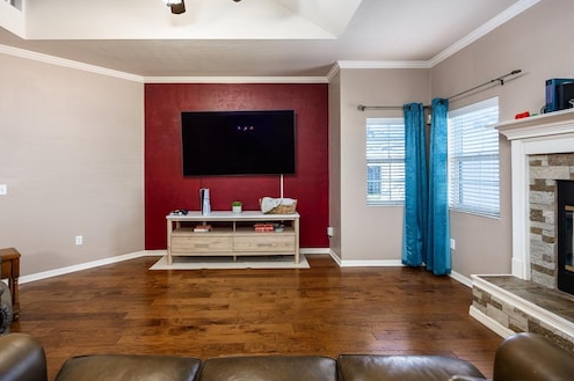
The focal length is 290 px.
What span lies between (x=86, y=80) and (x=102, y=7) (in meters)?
1.12

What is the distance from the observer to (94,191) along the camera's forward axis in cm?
372

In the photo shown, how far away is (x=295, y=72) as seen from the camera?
4.05m

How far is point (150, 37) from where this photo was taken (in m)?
2.87

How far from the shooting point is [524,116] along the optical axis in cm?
246

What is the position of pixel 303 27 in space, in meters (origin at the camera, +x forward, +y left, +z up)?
(2.96, -0.16, 1.71)

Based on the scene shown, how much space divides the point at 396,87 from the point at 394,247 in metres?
2.05

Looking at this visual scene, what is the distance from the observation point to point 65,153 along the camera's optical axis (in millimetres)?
3454

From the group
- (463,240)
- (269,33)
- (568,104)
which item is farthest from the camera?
(463,240)

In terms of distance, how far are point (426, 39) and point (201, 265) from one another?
3.73 metres

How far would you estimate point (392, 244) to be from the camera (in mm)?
3953

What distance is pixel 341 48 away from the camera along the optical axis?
128 inches

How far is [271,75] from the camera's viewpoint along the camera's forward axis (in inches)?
165

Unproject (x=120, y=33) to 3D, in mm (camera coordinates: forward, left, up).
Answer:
(2843, 1757, 1659)

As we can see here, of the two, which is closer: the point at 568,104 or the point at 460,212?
the point at 568,104

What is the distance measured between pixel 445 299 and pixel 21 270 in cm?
451

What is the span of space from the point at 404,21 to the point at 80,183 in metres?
4.12

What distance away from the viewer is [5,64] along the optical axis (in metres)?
2.93

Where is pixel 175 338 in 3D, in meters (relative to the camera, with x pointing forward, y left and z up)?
(2.24, 0.85, -1.11)

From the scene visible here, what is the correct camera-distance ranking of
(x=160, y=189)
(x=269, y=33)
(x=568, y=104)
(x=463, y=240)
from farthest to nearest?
1. (x=160, y=189)
2. (x=463, y=240)
3. (x=269, y=33)
4. (x=568, y=104)

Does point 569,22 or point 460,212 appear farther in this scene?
point 460,212

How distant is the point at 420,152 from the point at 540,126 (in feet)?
4.59

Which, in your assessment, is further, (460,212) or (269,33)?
(460,212)
